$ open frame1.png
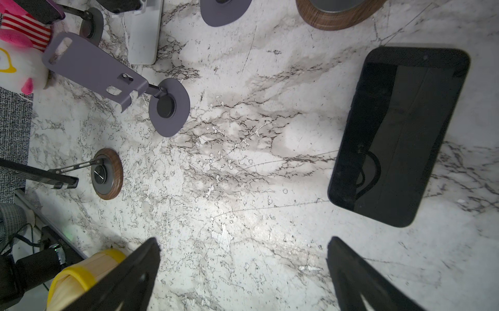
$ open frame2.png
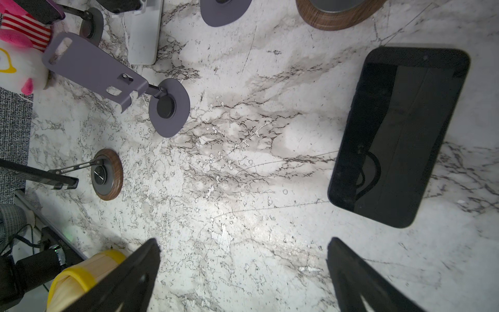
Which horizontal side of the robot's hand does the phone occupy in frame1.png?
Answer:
right
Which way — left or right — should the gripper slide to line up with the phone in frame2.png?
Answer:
right
